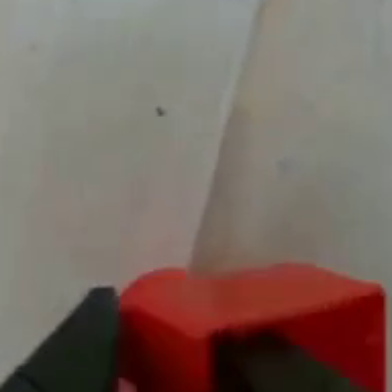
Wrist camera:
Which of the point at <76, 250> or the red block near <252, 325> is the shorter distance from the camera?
I'd say the red block near <252, 325>.

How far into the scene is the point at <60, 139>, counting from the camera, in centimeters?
11.1 cm from the camera.

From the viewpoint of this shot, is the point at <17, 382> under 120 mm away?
yes

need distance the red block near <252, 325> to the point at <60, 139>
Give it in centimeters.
My estimate is 4.6 cm.

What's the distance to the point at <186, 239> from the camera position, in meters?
Approximately 0.119 m.

